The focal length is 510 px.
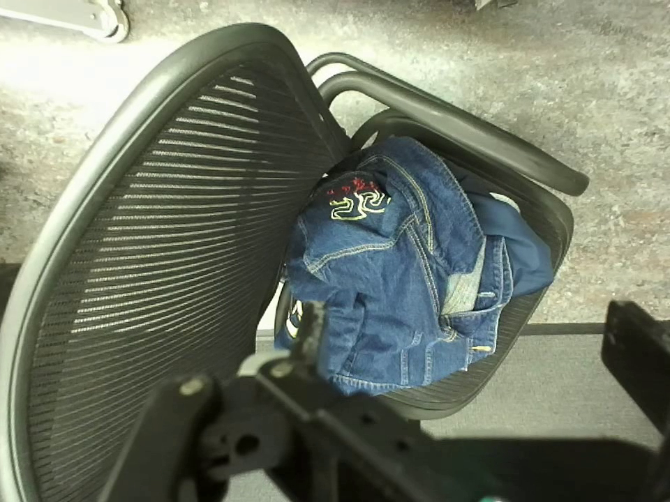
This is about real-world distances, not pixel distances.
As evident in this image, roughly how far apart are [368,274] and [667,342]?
60.5 centimetres

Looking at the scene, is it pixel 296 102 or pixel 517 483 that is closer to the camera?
pixel 517 483

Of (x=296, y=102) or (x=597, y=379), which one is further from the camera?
(x=597, y=379)

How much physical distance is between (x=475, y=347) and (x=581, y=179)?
334 mm

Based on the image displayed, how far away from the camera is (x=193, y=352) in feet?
2.180

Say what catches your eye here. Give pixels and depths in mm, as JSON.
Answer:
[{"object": "denim jacket", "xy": [391, 278], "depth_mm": 712}]

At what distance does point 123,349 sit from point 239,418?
456 mm

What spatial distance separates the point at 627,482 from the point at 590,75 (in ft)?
4.236

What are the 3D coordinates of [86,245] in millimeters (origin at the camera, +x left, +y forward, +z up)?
(189, 401, 5)

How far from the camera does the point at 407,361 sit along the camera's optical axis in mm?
882

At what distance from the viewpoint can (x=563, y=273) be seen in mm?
1297

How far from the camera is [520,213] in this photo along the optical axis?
2.596 ft

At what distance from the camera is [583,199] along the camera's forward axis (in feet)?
4.059

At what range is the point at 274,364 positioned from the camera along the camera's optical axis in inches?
4.63

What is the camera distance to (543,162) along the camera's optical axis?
612 mm

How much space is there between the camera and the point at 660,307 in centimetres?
130.6

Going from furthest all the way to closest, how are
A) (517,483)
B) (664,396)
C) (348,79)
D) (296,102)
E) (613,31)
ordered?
(613,31) → (348,79) → (296,102) → (664,396) → (517,483)

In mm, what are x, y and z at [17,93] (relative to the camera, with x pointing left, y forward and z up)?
(799, 1343, 397)
